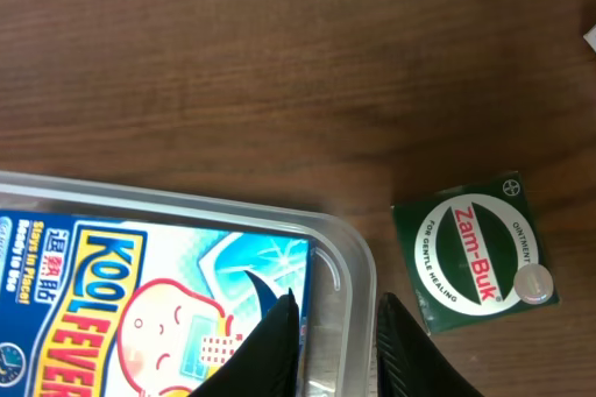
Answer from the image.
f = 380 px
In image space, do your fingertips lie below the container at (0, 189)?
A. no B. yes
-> B
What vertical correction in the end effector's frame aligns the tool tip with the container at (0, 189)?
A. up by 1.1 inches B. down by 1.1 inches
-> B
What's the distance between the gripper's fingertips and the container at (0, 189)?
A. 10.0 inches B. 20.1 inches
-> A
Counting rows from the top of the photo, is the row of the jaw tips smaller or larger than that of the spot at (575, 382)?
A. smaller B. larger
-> A
